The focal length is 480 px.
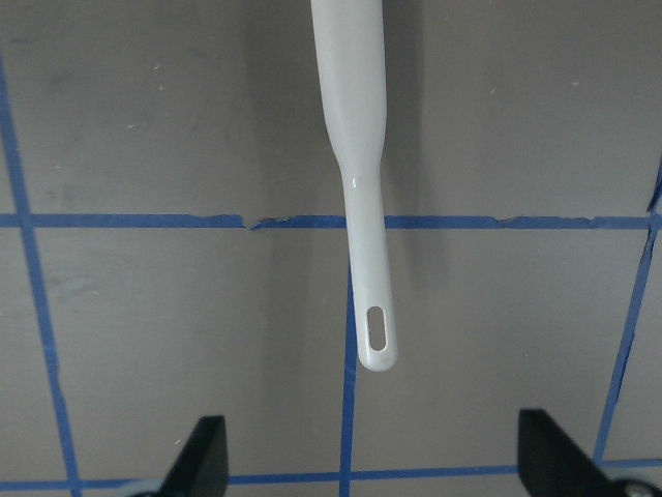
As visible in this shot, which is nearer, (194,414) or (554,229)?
(554,229)

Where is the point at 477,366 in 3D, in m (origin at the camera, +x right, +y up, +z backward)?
(0.119, -0.103, -0.406)

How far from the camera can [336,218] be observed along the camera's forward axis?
357 mm

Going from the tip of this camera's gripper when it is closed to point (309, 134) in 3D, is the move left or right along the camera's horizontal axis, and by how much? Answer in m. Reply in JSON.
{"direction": "left", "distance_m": 0.030}

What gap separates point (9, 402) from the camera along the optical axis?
388mm

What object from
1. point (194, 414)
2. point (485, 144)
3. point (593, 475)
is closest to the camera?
point (593, 475)

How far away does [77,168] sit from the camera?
33.3 cm

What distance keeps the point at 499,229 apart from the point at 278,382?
217 millimetres

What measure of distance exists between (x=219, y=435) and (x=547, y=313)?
1.089ft

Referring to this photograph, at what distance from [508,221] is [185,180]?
0.242 m

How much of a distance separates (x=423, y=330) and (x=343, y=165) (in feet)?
0.556

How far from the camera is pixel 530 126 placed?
1.130 feet

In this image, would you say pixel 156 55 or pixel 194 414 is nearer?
pixel 156 55

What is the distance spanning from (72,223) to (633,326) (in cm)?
45.5

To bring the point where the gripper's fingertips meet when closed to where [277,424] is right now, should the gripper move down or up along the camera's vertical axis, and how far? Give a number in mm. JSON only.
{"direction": "down", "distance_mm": 94}

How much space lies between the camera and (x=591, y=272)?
1.266 ft

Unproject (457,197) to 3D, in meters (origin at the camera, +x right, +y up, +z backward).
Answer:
(0.090, 0.036, -0.357)

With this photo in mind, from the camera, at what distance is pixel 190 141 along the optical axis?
0.332 m

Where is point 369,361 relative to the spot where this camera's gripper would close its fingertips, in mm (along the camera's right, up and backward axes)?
(9, -12, -137)

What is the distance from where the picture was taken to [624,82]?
1.112 feet

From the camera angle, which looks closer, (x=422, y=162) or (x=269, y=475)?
(x=422, y=162)

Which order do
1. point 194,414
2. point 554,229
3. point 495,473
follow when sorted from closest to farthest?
1. point 554,229
2. point 194,414
3. point 495,473

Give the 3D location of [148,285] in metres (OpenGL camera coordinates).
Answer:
(-0.144, -0.030, -0.364)

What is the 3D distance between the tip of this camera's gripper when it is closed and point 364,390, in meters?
0.256

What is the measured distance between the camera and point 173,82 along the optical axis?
0.319 metres

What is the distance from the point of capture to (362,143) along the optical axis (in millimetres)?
285

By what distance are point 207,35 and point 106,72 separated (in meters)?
0.072
